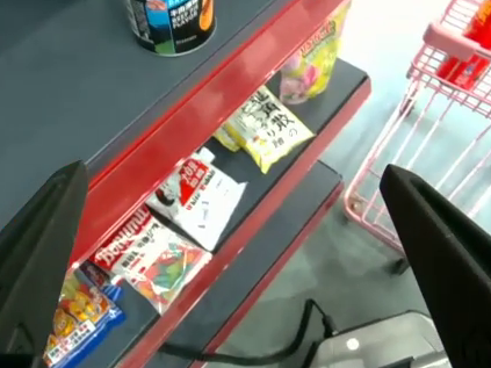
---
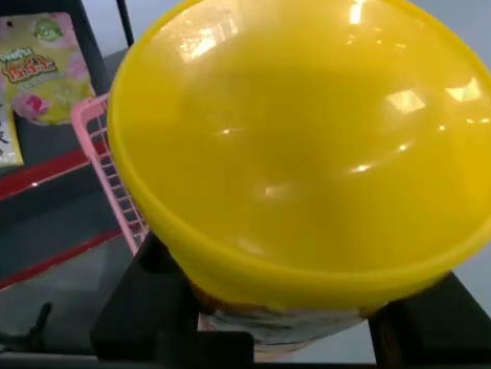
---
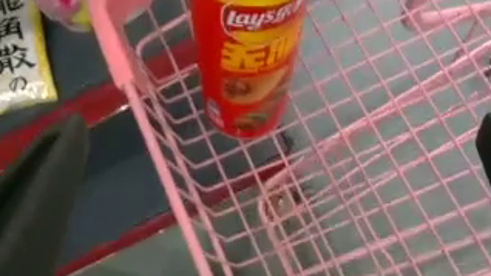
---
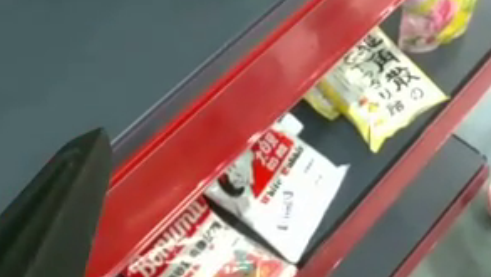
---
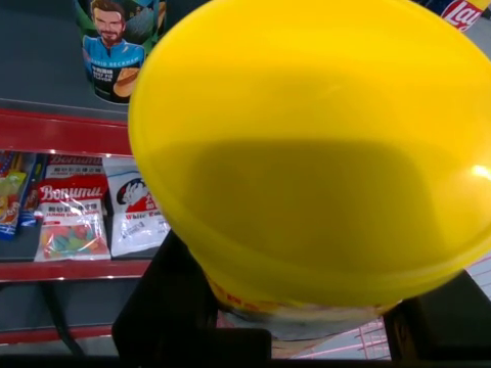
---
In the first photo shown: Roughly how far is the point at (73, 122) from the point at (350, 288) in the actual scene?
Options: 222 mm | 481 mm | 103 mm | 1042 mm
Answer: 1042 mm
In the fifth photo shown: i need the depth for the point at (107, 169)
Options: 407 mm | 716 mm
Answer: 716 mm
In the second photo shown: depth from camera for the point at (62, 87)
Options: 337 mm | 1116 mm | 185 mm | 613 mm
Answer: 613 mm
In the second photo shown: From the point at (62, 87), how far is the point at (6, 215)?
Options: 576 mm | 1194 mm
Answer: 576 mm
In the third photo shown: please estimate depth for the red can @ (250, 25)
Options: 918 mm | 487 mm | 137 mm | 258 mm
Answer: 258 mm
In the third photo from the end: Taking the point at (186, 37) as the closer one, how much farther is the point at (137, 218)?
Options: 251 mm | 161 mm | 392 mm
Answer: 392 mm
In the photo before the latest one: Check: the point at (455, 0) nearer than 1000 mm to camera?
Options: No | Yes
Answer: Yes
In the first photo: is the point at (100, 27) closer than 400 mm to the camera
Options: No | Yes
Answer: Yes
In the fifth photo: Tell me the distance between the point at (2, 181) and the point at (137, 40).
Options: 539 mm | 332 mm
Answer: 539 mm
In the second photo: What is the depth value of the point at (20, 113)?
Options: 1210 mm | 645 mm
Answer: 645 mm
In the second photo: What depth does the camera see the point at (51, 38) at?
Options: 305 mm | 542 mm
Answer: 542 mm
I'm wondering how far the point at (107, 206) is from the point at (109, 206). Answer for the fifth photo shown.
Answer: 2 mm
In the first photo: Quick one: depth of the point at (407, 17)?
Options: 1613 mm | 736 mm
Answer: 1613 mm
